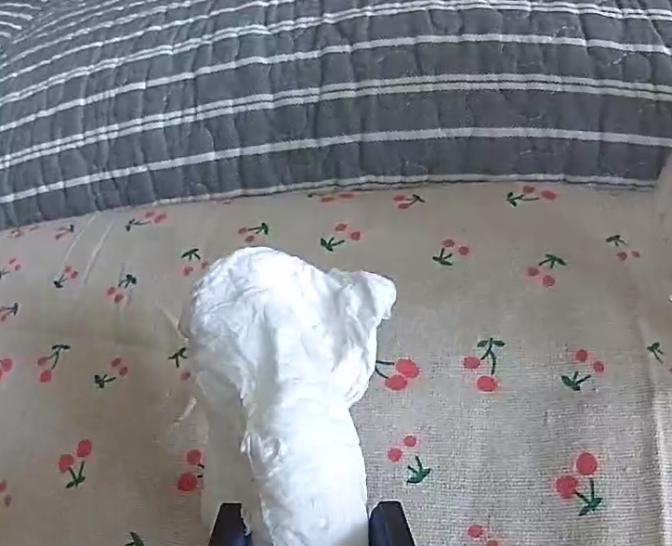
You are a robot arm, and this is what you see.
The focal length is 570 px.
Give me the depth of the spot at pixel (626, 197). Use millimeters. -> about 203mm
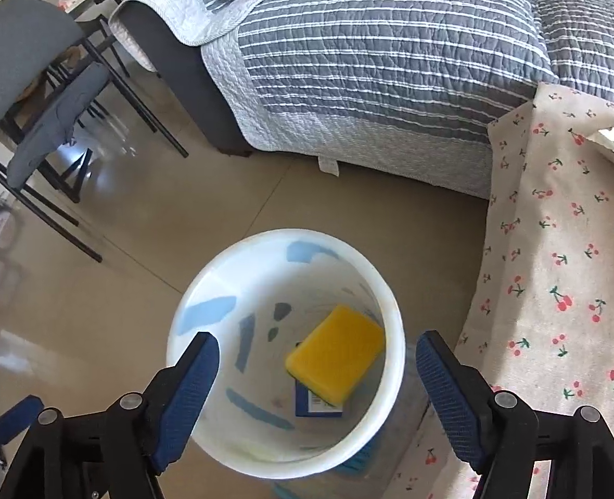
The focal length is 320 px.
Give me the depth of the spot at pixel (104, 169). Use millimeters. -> about 1202mm
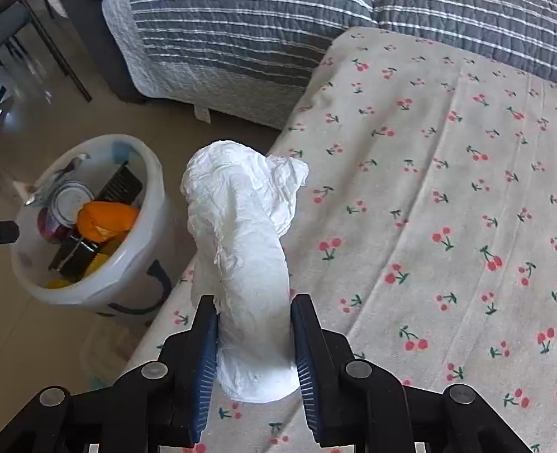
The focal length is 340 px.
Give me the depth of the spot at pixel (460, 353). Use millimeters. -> about 168mm
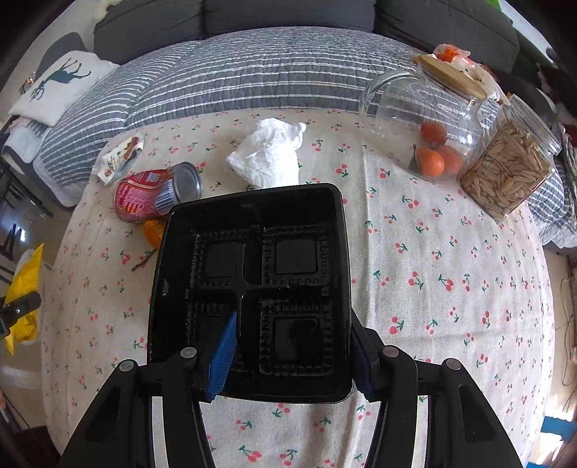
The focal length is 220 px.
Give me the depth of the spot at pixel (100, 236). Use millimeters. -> about 193mm
